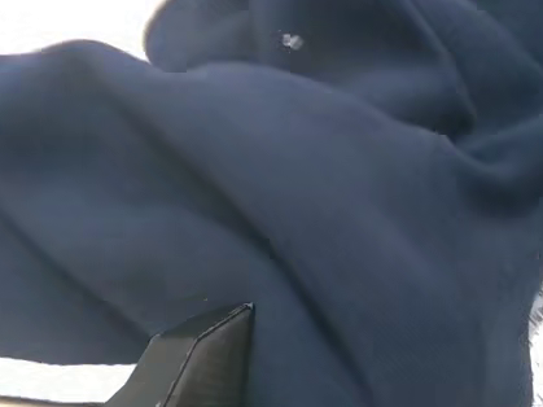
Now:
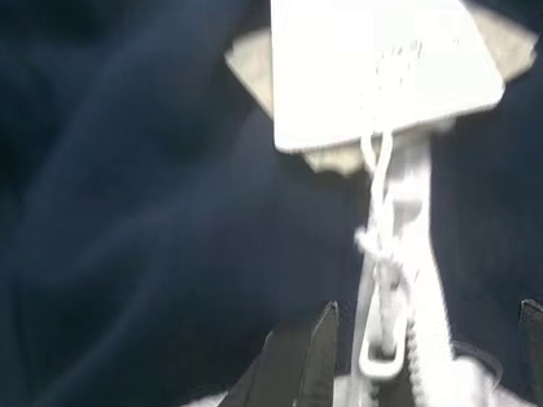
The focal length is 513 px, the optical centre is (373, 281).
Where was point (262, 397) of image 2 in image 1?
on the gripper
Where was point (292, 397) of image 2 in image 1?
on the gripper
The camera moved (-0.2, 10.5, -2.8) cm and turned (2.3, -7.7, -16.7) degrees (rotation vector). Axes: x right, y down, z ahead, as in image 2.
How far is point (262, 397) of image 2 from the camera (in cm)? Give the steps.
Match in image 1: it moves with the camera, so can't triangulate
Estimated depth ≈ 7.0 cm
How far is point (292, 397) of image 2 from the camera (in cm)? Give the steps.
Match in image 1: it moves with the camera, so can't triangulate
Estimated depth ≈ 7.0 cm
